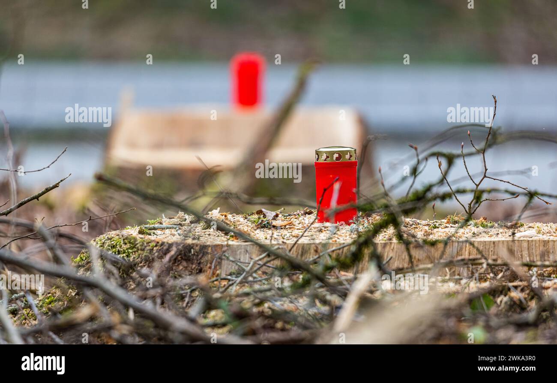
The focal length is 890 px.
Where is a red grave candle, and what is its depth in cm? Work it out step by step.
Position in the image: (338, 188)
Edges: (335, 146), (337, 222)
Size in the image = √((337 - 335)² + (222 - 146)²) = 76 px
Physical size ≈ 12.5 cm
Depth = focal length · physical size / size in the image = 890 · 12.5 / 76 = 146.4 cm
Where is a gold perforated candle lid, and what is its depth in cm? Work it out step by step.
Position in the image: (335, 154)
Edges: (315, 155), (355, 153)
Size in the image = √((355 - 315)² + (155 - 153)²) = 40 px
Physical size ≈ 6.5 cm
Depth = focal length · physical size / size in the image = 890 · 6.5 / 40 = 144.6 cm
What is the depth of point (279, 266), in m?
1.33
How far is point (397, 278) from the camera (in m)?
1.34
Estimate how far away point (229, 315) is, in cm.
120.1
